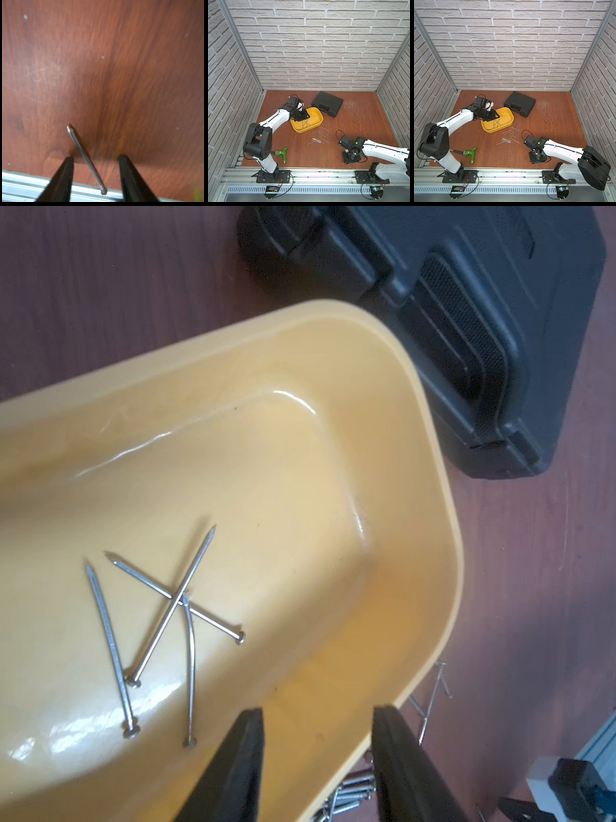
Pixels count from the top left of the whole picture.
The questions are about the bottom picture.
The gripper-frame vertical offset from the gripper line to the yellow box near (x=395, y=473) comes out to 0.027 meters up.
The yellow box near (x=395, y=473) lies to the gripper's right.
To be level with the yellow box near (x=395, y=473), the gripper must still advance 0.113 meters.
